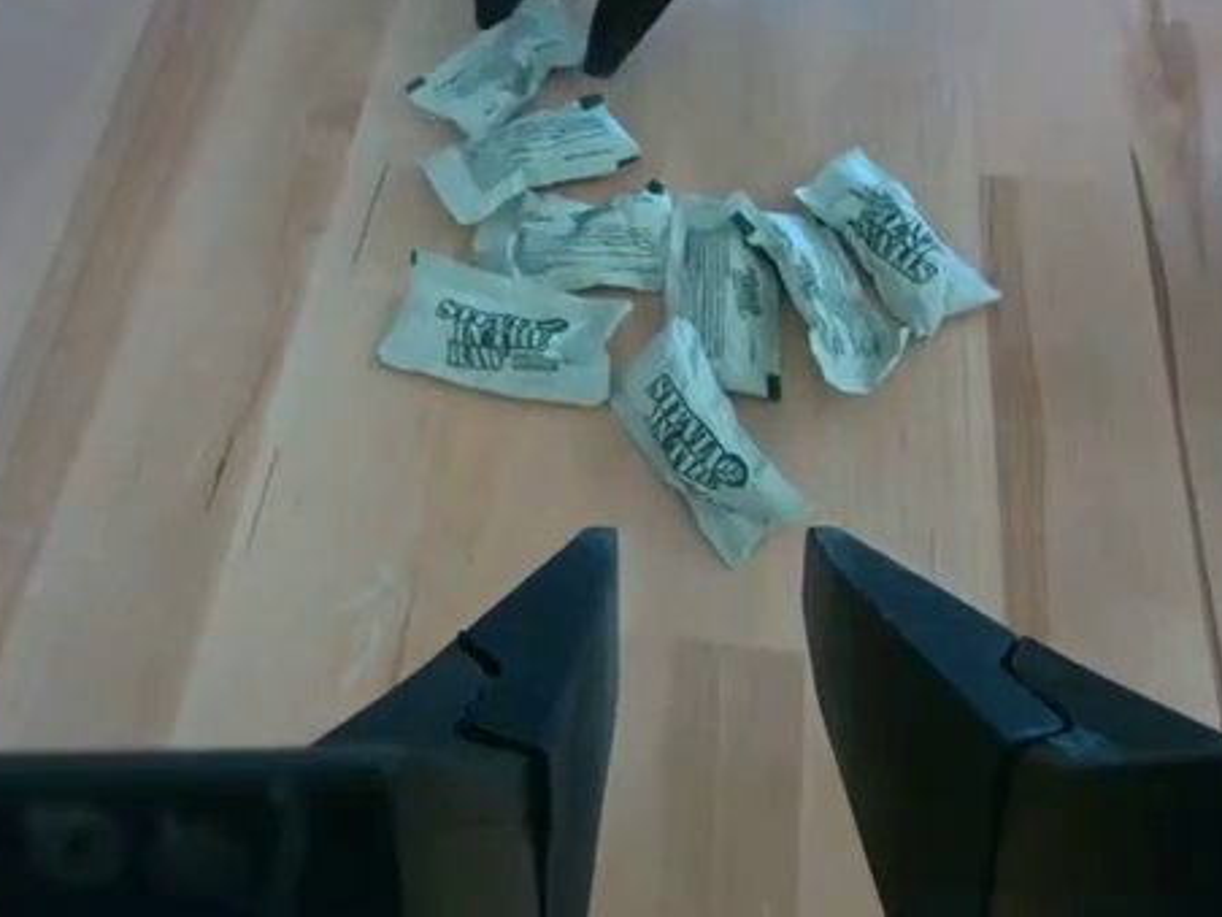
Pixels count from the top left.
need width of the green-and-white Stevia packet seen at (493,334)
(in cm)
The width across the green-and-white Stevia packet seen at (493,334) works out to 2.9 centimeters.
